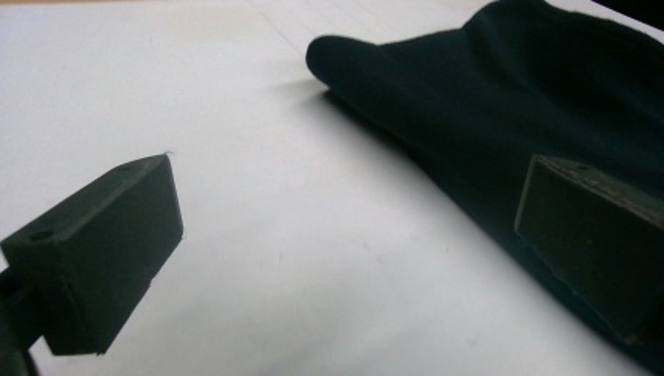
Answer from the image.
### Distance of the spot at (288, 39) relative to the spot at (353, 130)?
(a) 199 millimeters
(b) 134 millimeters
(b) 134 millimeters

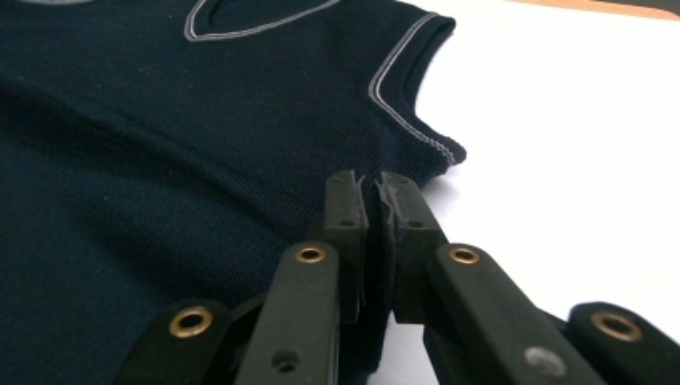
### Distance of the spot at (459, 130) relative to the spot at (477, 93)?
(a) 25 millimeters
(b) 45 millimeters
(c) 146 millimeters
(d) 81 millimeters
(b) 45 millimeters

